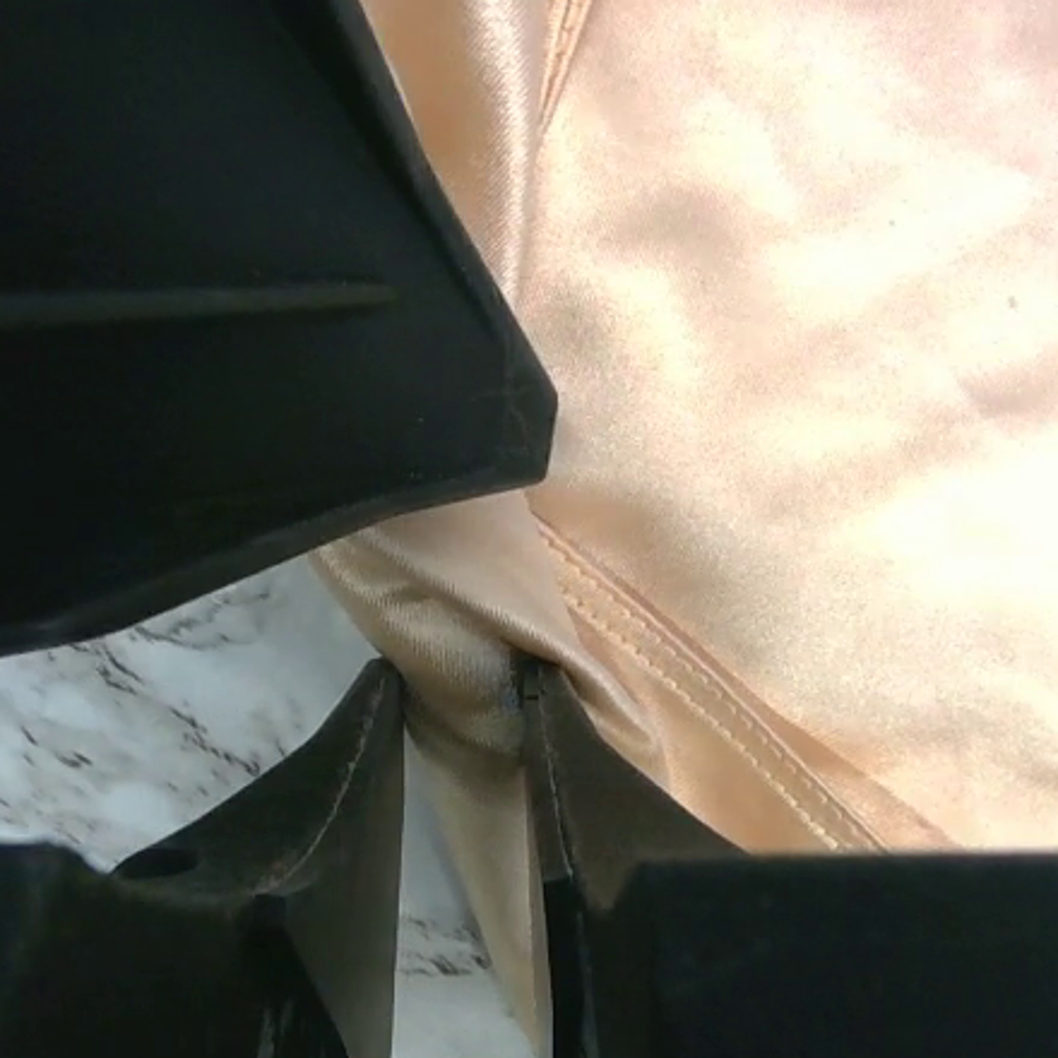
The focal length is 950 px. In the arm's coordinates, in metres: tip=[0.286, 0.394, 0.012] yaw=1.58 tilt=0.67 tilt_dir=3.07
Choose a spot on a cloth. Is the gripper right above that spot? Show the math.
Cloth: at (881, 268)
Going straight down, the gripper lands at: (467, 678)
Offset right in the image ≈ 0.065 m
Offset up in the image ≈ 0.063 m
Image right, in the arm's axes = (cos(yaw), sin(yaw)) = (cos(1.58), sin(1.58)) = (-0.009, 1.000)
Image up, in the arm's axes = (-sin(yaw), cos(yaw)) = (-1.000, -0.009)
Move = offset right × image right + offset up × image up = 0.065 × (-0.009, 1.000) + 0.063 × (-1.000, -0.009) = (-0.064, 0.064) m
New position = tip + move = (0.286, 0.394) + (-0.064, 0.064) = (0.222, 0.458) m
Length of the move = √((-0.064)² + 0.064²) = 0.091 m
Lined up (within 0.02 m)? 0.091 ≥ 0.02, so no
